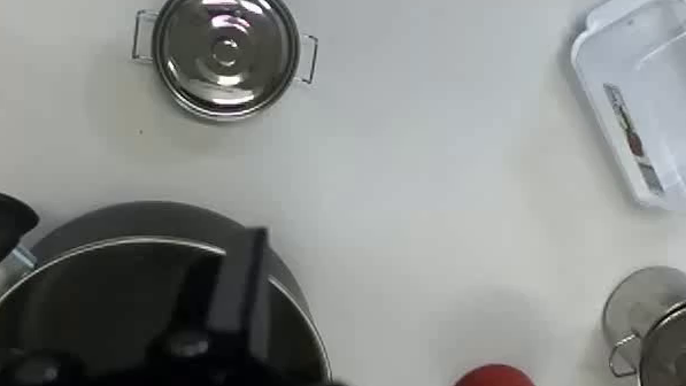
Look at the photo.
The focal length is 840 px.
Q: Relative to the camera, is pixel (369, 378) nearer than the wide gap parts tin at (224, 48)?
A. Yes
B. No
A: B
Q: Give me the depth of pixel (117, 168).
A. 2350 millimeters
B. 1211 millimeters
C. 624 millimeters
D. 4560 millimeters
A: C
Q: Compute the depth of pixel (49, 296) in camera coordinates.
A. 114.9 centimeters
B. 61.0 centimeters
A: B
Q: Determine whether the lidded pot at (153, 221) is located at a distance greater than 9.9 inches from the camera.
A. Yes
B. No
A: A
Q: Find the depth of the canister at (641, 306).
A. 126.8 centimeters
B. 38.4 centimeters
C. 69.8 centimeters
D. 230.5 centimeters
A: C
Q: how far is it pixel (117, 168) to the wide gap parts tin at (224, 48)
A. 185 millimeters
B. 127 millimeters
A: B
